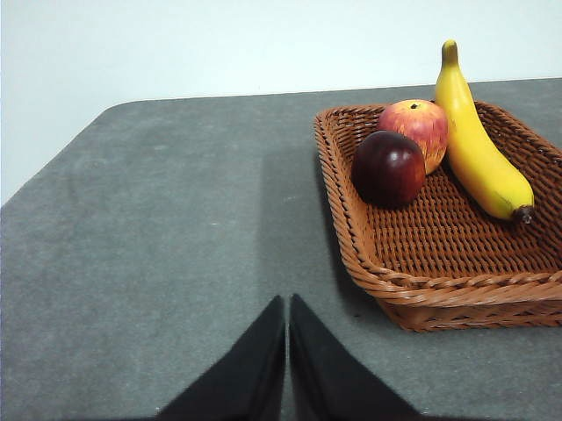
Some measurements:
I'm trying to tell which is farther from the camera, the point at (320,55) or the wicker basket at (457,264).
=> The point at (320,55)
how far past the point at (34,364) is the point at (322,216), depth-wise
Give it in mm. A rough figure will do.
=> Approximately 123 millimetres
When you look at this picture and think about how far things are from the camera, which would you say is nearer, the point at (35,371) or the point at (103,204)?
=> The point at (35,371)
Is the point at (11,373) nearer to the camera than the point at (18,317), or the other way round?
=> The point at (11,373)
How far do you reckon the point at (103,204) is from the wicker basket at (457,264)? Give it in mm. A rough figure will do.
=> Approximately 336 millimetres
